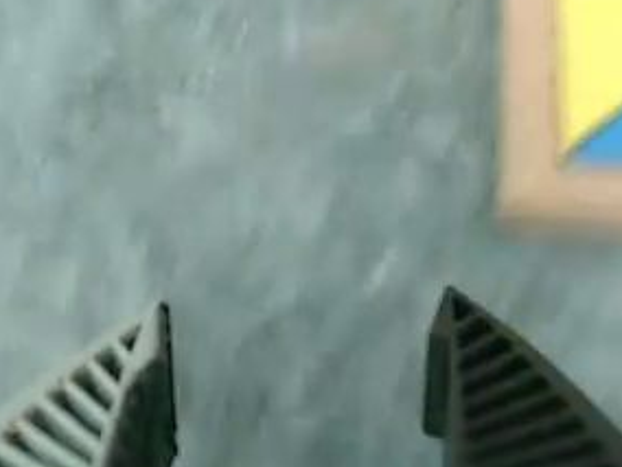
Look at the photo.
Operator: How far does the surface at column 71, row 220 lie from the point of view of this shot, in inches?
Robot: 6.7
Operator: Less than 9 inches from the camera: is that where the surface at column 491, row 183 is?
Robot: Yes.
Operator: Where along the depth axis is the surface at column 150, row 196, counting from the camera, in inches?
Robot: 6.8
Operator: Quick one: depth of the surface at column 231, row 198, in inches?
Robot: 6.8
